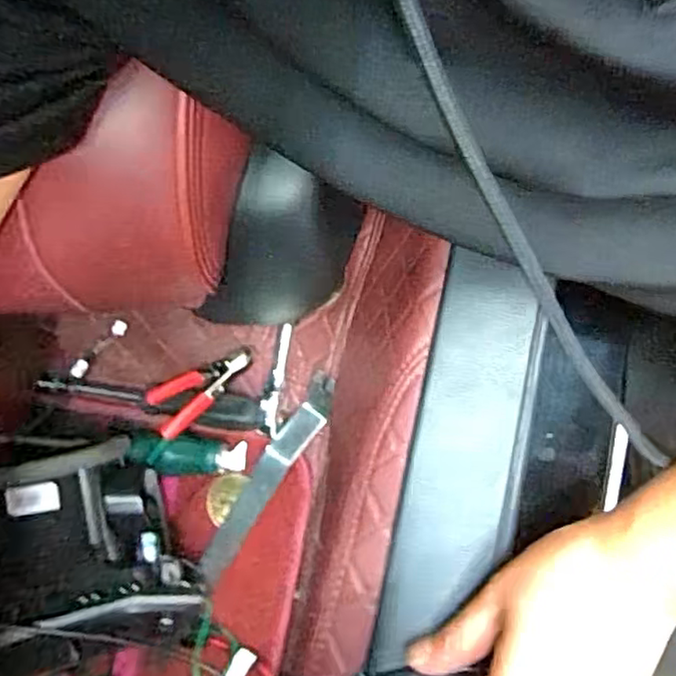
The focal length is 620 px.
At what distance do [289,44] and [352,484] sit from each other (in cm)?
26.3

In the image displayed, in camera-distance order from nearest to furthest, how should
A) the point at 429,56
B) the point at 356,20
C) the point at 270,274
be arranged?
the point at 429,56 < the point at 356,20 < the point at 270,274

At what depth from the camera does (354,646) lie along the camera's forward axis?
0.366 m

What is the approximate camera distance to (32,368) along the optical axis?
0.516 m

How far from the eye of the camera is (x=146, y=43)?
200 mm

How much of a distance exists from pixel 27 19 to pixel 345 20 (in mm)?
91

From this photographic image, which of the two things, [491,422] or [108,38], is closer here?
[108,38]

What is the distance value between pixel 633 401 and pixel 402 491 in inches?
5.81

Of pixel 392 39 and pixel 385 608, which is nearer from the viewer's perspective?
pixel 392 39

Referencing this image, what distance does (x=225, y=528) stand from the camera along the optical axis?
19.11 inches

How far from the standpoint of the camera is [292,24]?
187mm

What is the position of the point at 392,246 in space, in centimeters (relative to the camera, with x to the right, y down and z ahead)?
(4.3, -6.6, 42.5)

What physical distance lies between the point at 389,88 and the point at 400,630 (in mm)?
280

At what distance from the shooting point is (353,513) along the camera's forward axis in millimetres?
376

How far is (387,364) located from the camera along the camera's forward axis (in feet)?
1.270

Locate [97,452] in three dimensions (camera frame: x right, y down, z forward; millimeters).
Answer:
(-142, 67, 441)

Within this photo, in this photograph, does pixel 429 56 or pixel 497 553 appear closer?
pixel 429 56

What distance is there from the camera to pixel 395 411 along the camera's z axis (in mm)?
370

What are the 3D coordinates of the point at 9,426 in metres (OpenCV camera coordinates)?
(-0.220, 0.056, 0.504)

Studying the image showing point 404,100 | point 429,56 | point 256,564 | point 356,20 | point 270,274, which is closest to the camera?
point 429,56

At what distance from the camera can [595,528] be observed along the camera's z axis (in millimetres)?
280

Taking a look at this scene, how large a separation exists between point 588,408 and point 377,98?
0.250 m
